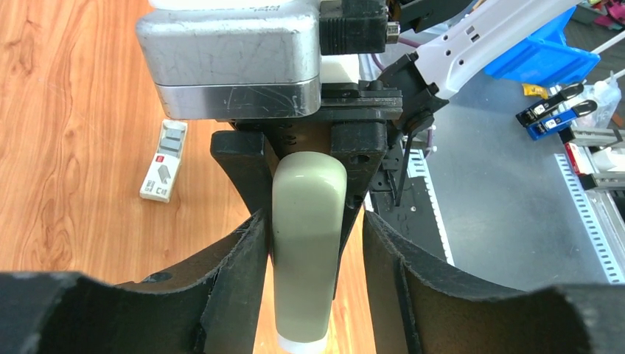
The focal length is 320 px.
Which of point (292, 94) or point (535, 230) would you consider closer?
point (292, 94)

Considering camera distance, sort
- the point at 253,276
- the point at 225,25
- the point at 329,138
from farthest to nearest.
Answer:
1. the point at 329,138
2. the point at 253,276
3. the point at 225,25

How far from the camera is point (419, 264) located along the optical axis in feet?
0.28

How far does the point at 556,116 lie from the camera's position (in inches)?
25.32

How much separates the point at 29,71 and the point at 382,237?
485 millimetres

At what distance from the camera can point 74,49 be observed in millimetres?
411

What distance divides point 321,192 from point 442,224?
43.2 cm

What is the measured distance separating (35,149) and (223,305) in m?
0.41

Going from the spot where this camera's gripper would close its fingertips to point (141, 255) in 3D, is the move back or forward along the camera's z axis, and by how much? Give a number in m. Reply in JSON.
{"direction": "forward", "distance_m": 0.200}

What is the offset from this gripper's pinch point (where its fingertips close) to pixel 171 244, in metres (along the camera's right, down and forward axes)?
(-0.167, 0.057, 0.214)

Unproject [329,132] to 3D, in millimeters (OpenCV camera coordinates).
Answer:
(5, -20, 134)

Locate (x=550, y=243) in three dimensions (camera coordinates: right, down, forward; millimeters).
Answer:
(412, 112, 559)

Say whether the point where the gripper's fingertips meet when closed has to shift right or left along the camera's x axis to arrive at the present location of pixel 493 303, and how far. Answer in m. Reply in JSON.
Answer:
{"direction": "right", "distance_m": 0.025}

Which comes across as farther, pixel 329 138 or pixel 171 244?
pixel 171 244

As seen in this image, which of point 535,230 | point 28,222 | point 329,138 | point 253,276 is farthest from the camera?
point 535,230

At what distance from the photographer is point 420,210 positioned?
1.609ft

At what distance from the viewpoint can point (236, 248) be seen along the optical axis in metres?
0.10

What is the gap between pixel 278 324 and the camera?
0.526ft

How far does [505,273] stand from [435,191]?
169mm

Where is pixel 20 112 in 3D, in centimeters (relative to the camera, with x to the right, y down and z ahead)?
(-34.2, -7.8, 36.2)

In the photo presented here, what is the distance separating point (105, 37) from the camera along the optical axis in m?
0.43

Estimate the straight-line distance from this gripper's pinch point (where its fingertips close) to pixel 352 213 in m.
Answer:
0.02

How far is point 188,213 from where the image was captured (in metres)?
0.38

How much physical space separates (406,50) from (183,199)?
0.50m

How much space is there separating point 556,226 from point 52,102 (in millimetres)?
803

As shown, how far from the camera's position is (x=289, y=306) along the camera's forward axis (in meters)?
0.15

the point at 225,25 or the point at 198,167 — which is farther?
the point at 198,167
